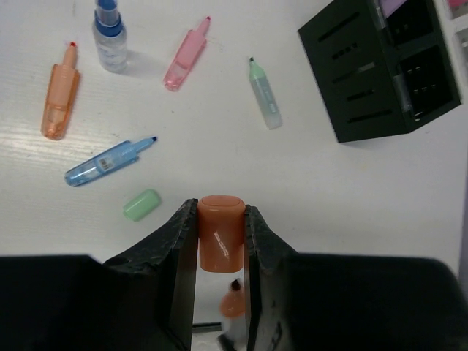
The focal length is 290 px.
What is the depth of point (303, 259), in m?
0.036
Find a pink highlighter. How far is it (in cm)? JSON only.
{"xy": [194, 44], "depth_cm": 37.2}
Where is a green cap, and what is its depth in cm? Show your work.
Location: (147, 201)
Edge pixels: (126, 217), (157, 194)
Apparent size = sqrt((157 - 126)^2 + (217 - 194)^2) = 39 px
Actual size ≈ 4.5 cm
Distance from the camera = focal length * actual size / apparent size = 290 * 4.5 / 39 = 33.5 cm
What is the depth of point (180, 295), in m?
0.092
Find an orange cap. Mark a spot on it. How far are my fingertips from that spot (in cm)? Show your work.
Where the fingertips would meet: pixel (222, 210), depth ≈ 14.9 cm
Orange cap: pixel (220, 211), depth ≈ 12.8 cm
Forward = object depth - fingertip depth = 12.8 - 14.9 = -2.1 cm
Right of the fingertips ≈ 0.0 cm
Down from the fingertips ≈ -0.2 cm
Straight-line distance = sqrt(forward^2 + right^2 + down^2) = sqrt((-2.1)^2 + 0.0^2 + (-0.2)^2) = 2.1 cm
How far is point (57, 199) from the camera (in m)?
0.329
